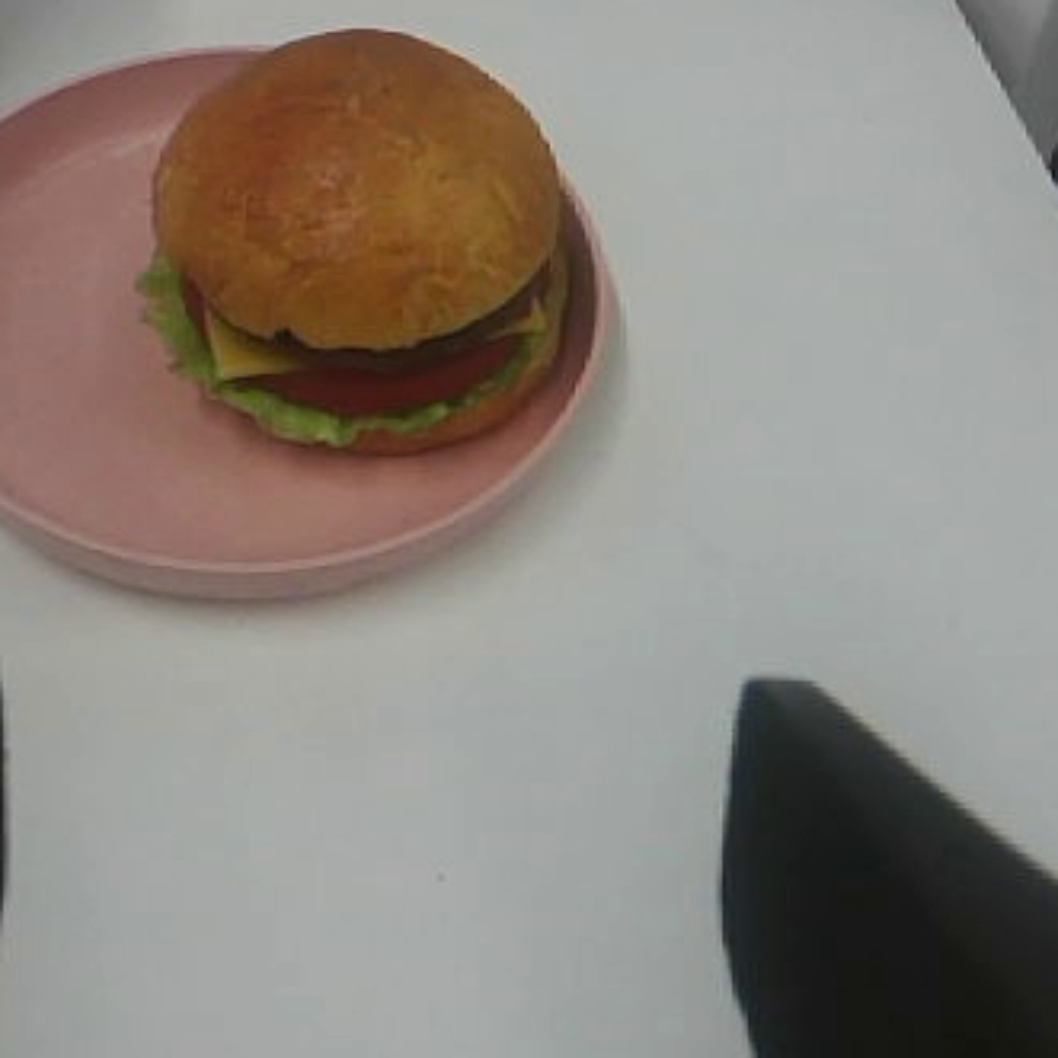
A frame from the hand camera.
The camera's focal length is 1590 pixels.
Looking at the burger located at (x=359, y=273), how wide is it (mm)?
~116 millimeters
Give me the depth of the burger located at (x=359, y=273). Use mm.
~391 millimeters
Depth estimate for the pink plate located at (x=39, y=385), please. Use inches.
~17.8 inches
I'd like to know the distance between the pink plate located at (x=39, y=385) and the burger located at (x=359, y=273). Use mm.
~114 millimeters
